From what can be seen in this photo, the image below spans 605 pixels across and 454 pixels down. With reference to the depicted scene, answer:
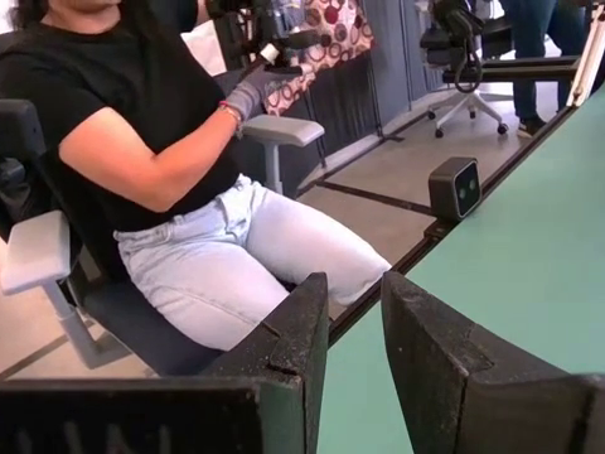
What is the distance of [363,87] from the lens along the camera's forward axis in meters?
2.513

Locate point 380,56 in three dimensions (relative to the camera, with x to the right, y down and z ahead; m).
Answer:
(0.485, -1.062, 2.515)

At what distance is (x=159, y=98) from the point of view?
2.002 feet

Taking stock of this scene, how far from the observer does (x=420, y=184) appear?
2026 mm

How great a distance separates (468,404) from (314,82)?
2.374 meters

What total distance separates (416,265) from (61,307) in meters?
0.810

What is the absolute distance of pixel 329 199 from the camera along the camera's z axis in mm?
2158

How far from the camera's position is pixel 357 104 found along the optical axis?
251.5 cm

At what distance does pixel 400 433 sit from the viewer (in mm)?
222

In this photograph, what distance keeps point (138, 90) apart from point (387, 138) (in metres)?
2.263

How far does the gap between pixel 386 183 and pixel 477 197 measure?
1.791 meters

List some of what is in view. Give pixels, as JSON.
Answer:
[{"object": "chair", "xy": [150, 331]}]

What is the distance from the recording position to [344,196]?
2.139m

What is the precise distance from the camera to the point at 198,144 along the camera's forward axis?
23.08 inches

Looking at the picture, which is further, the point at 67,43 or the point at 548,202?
the point at 67,43

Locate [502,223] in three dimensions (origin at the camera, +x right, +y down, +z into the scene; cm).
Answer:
(17.9, -0.3, 35.5)

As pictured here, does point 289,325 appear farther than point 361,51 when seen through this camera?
No

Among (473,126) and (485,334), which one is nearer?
(485,334)
